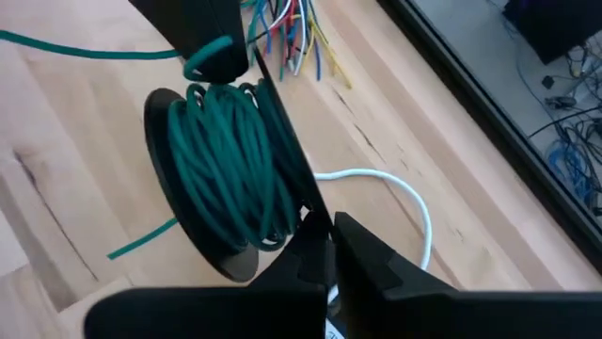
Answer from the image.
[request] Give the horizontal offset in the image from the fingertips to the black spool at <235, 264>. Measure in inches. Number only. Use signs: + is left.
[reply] 1.3
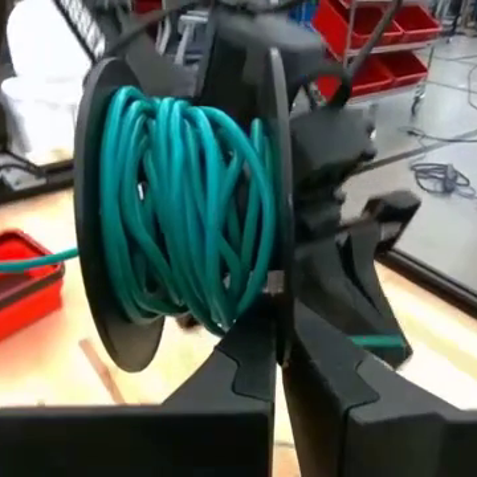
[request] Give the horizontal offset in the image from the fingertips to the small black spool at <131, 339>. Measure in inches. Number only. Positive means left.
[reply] 1.5
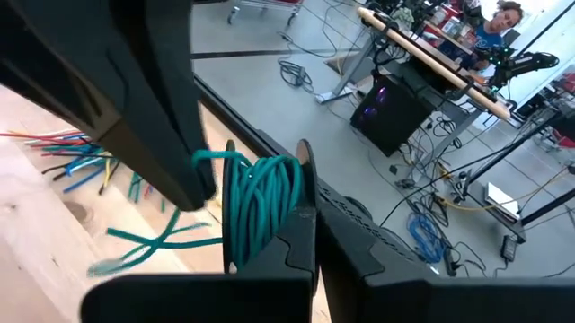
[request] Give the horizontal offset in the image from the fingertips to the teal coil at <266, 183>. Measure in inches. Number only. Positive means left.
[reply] 0.7
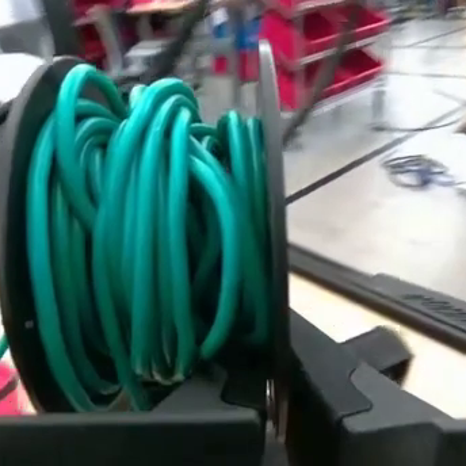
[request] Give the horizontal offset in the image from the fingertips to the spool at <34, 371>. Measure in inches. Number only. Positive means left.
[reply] 1.9
